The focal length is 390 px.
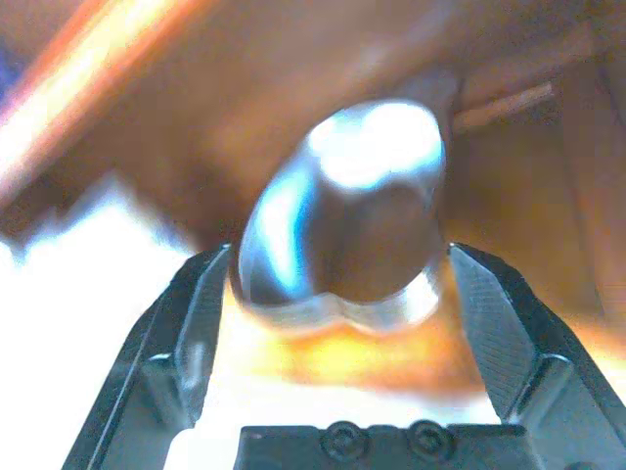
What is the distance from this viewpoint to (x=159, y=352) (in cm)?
7.1

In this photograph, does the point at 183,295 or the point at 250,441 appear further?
the point at 183,295

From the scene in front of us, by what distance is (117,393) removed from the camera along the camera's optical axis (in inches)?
2.58

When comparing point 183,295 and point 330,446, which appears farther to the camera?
point 183,295

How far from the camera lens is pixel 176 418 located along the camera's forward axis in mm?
77

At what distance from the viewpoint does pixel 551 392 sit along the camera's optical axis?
7.2cm

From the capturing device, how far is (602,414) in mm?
63

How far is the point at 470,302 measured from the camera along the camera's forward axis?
0.098m

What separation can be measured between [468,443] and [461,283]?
0.051m

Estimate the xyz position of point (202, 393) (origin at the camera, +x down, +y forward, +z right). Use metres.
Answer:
(0.034, 0.083, -0.023)

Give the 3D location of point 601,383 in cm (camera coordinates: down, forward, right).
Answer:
(2.6, 6.6, 5.1)

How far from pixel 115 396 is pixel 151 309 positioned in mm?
20

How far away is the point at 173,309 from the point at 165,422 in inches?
0.86

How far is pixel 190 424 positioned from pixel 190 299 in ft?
0.084

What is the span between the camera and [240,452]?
0.061 m

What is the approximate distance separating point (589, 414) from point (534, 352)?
1.2 centimetres

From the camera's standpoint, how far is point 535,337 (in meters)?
0.072

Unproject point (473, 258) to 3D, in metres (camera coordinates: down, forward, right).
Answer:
(0.006, 0.098, 0.043)

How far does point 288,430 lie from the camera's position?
0.067 meters
